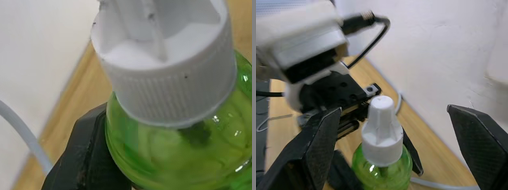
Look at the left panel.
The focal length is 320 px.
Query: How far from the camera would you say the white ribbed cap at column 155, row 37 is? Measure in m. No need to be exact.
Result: 0.06m.
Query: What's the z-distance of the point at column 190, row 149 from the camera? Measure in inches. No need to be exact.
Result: 3in.
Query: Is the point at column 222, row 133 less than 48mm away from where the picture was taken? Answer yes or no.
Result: No.
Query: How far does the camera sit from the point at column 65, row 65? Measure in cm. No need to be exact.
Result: 32cm.
